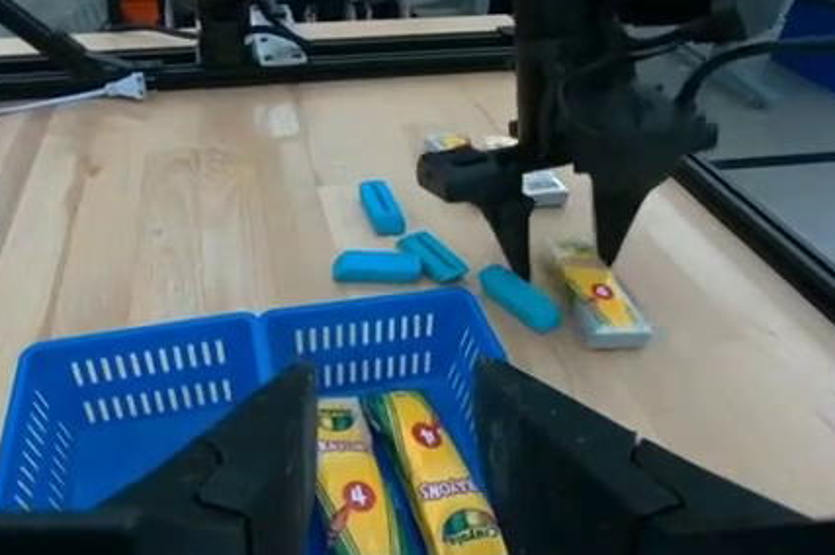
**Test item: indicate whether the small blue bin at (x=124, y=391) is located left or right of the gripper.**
left

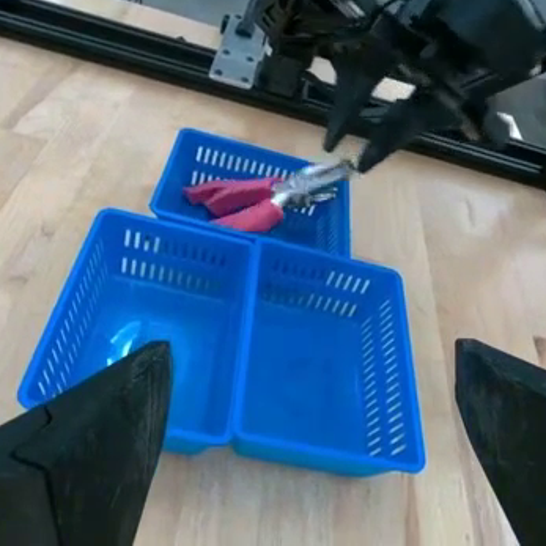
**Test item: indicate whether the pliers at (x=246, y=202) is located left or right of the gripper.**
left

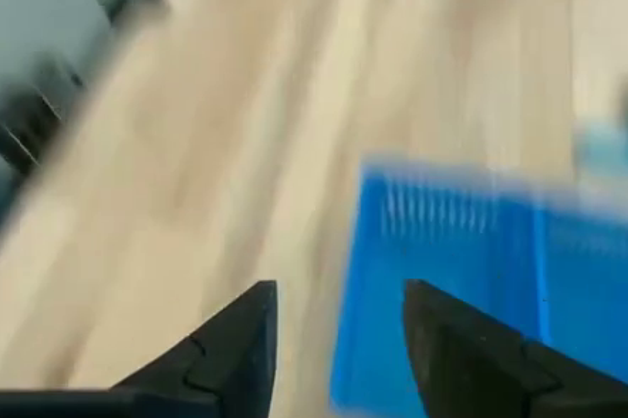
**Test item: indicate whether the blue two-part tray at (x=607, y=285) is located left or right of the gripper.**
right

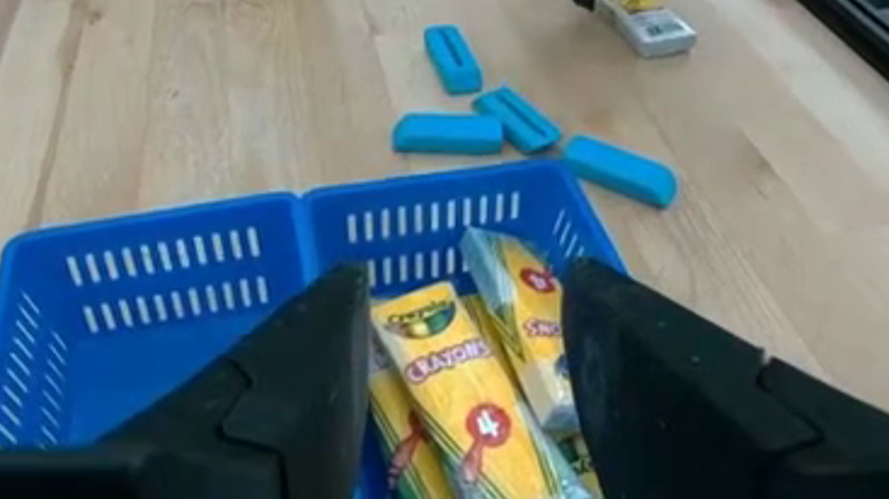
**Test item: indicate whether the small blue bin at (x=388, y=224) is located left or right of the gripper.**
left

